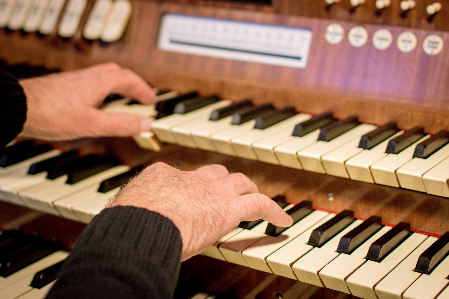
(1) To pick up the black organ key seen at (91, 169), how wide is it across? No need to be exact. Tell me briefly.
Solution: I'd estimate 1 cm.
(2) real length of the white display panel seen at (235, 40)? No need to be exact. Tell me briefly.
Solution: About 15 cm, I think.
